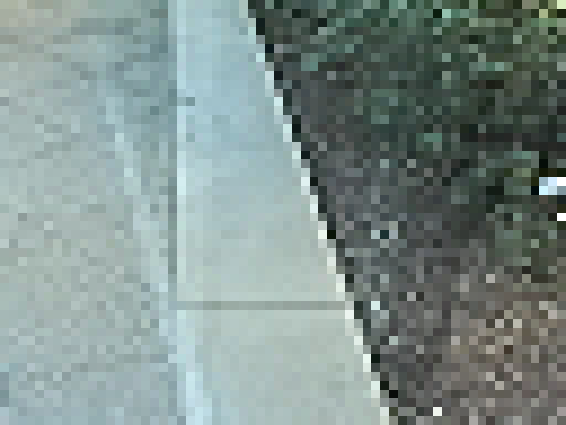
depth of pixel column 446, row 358 About 1.75 meters.
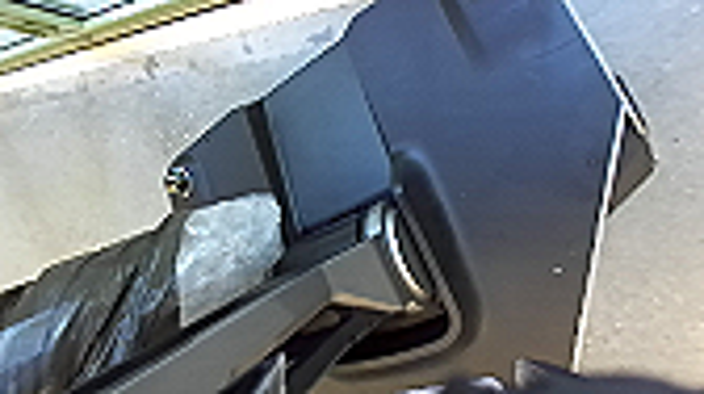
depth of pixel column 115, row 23 About 1.04 meters.
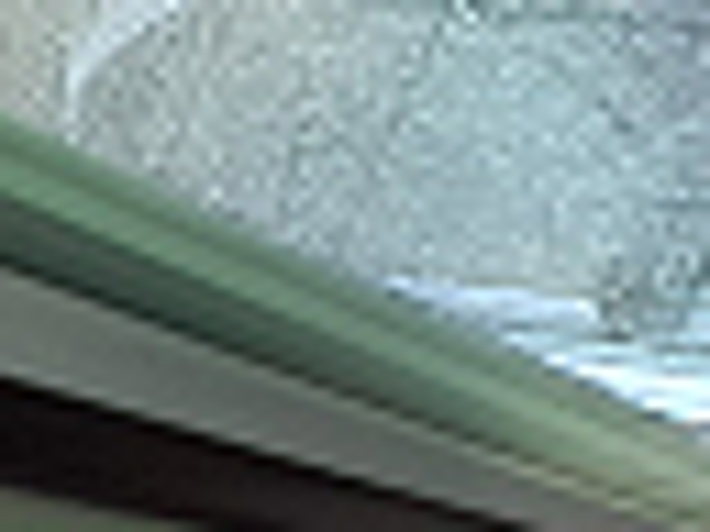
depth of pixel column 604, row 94 About 1.10 meters.
